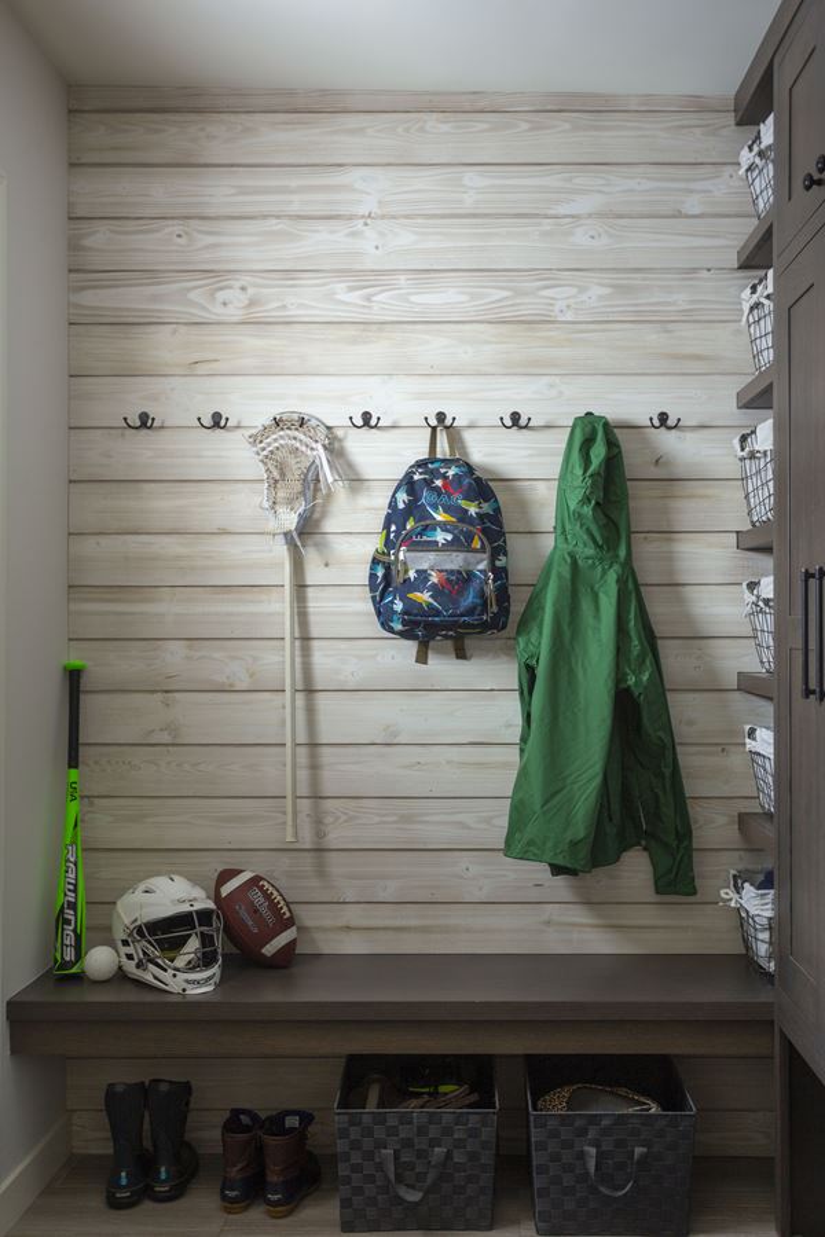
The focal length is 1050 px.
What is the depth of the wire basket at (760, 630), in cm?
241.4
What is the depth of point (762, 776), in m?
2.424
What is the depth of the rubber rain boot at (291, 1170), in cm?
235.4
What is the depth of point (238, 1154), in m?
2.371
